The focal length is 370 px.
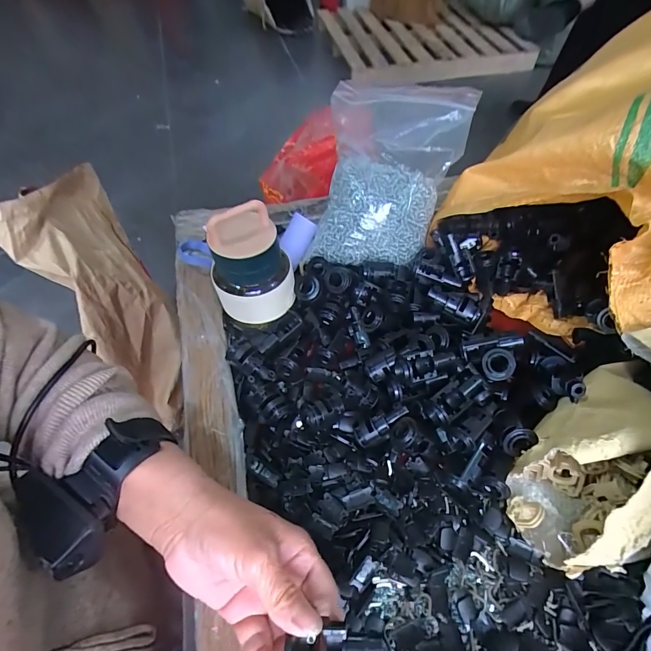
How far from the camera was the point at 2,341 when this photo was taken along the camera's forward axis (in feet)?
0.86

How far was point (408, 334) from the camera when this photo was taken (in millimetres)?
344

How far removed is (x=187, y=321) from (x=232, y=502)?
9.13 inches

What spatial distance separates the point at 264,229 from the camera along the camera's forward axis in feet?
1.13

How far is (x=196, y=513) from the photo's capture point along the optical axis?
0.22 metres

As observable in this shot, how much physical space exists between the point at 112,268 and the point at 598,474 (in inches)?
33.82

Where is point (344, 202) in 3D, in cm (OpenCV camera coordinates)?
(2.3, -12.6, 39.7)

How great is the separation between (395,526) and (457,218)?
319 mm

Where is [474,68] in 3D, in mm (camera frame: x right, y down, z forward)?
(928, -1564, 2312)

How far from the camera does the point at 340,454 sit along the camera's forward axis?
1.039ft

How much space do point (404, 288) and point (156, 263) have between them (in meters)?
1.54

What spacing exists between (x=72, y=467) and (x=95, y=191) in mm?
772

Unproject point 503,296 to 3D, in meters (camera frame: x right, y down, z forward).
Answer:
(0.206, -0.032, 0.410)

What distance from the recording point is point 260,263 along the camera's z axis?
0.34 m

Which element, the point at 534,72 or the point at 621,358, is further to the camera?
the point at 534,72

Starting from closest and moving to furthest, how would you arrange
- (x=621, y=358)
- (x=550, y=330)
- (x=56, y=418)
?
(x=56, y=418), (x=621, y=358), (x=550, y=330)

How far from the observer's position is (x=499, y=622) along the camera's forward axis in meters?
0.24

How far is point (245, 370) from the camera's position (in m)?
0.37

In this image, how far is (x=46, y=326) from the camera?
29.7 centimetres

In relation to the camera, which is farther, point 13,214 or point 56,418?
point 13,214

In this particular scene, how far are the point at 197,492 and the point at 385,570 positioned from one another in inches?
5.97

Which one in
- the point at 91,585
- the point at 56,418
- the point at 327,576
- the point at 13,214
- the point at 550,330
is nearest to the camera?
the point at 327,576

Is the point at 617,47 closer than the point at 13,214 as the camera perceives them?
Yes
